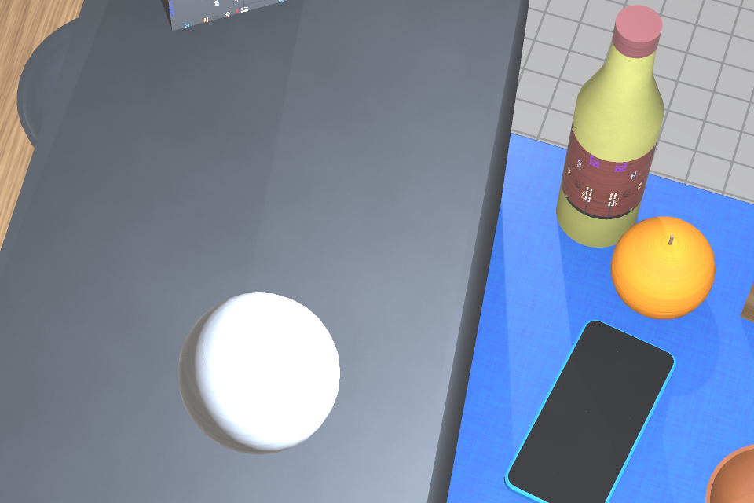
Work out how far the ball at 258,373 is from the phone at 591,418.
Approximately 0.55 m
Along the viewing direction, how far away is the bottle at 613,135?
Approximately 1.27 m
Give an estimate of the distance between point 435,48 and the bottle at 613,135.
Approximately 0.33 m
Please determine how far apart point 746,303 and point 408,334 are.
Approximately 0.52 m
For the ball at 258,373 and the phone at 591,418, whose distance to the camera is larger?
The phone
What's the depth of point 605,395 in this frame?
Approximately 1.32 m
Less than 2 m between the lens and point 741,255?
Yes
